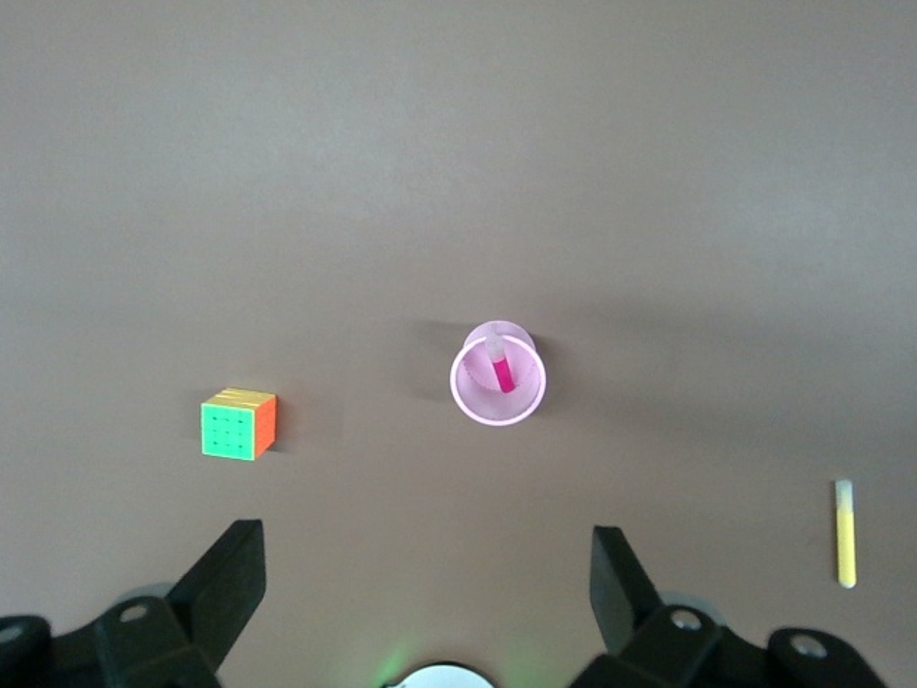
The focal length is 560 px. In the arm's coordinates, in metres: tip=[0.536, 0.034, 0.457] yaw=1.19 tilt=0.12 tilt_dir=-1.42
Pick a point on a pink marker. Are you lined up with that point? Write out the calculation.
Pink marker: pixel (495, 343)
Spot straight below the gripper: (492, 358)
Gap right in the picture ≈ 0.003 m
Gap up in the picture ≈ 0.015 m
Picture right, in the arm's axes = (cos(yaw), sin(yaw)) = (cos(1.19), sin(1.19)) = (0.372, 0.928)
Picture up, in the arm's axes = (-sin(yaw), cos(yaw)) = (-0.928, 0.372)
Move = gap right · picture right + gap up · picture up = 0.003 · (0.372, 0.928) + 0.015 · (-0.928, 0.372) = (-0.013, 0.008) m
Goal = tip + move = (0.536, 0.034) + (-0.013, 0.008) = (0.523, 0.042) m
Distance to move = √((-0.013)² + 0.008²) = 0.015 m
Lined up (within 0.02 m)? 0.015 < 0.02, so yes
